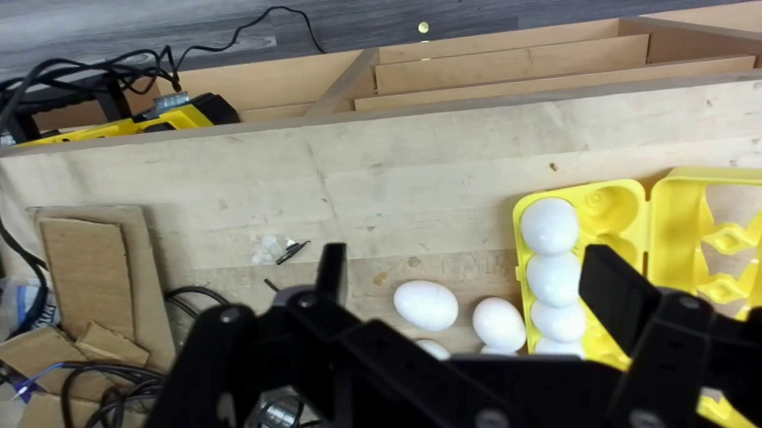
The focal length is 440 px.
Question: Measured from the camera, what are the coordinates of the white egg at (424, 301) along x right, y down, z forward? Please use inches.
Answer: [1.5, 3.1, 16.0]

